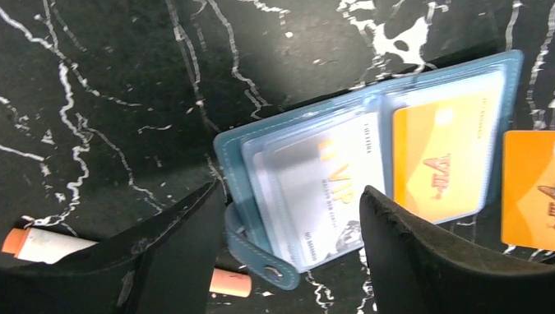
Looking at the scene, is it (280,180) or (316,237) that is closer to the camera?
(280,180)

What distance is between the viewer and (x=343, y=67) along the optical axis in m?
0.16

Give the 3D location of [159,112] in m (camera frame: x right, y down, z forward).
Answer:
(-0.049, -0.019, 0.152)

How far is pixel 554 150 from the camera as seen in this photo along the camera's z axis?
0.17 metres

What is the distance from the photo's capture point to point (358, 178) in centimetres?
18.5

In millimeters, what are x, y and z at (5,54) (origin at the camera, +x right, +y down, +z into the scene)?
(-95, -36, 127)

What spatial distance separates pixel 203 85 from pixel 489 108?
5.70 inches

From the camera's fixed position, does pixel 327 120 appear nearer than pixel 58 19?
No

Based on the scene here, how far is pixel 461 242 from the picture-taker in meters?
0.09

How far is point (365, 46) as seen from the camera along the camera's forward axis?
159 mm

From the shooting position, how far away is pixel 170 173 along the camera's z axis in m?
0.17

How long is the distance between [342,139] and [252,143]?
0.04m

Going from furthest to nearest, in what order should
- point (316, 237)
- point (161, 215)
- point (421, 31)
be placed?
point (316, 237), point (421, 31), point (161, 215)

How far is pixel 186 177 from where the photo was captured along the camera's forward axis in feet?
0.56

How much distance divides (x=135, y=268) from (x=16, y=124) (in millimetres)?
105

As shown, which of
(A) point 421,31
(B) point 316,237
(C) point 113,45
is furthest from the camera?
(B) point 316,237

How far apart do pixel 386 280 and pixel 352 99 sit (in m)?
0.09

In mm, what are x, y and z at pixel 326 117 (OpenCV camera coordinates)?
(23, -18, 165)

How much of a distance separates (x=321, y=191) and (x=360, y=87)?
56mm

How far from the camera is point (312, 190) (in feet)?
0.59

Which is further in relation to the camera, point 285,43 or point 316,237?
point 316,237

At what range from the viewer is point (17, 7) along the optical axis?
0.12 m

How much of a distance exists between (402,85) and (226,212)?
4.31 inches
